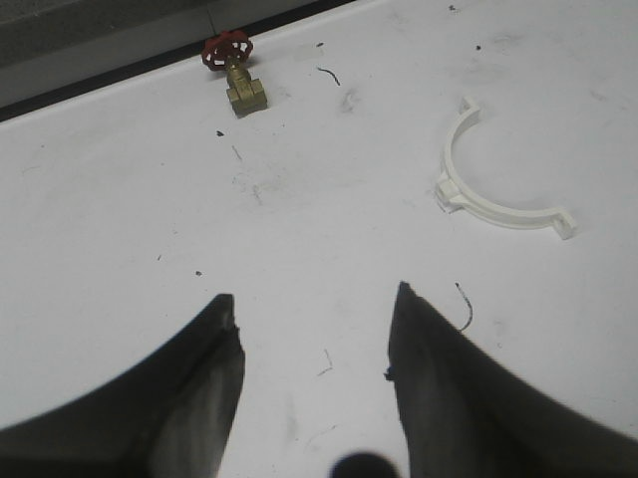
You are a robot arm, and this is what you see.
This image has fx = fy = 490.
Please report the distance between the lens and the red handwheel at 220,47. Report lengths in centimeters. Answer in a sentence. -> The camera is separated from the red handwheel at 220,47 by 46.4 cm.
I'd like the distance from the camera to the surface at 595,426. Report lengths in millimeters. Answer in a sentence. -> The estimated depth of the surface at 595,426 from the camera is 67 mm.
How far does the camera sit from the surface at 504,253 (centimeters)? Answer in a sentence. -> From where the picture was taken, the surface at 504,253 is about 37.7 cm away.
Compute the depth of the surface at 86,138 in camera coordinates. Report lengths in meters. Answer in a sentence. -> The estimated depth of the surface at 86,138 from the camera is 0.473 m.
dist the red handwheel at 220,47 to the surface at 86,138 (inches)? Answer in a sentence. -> Taking depth into account, the red handwheel at 220,47 and the surface at 86,138 are 6.2 in apart.
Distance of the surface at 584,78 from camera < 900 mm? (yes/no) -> Yes
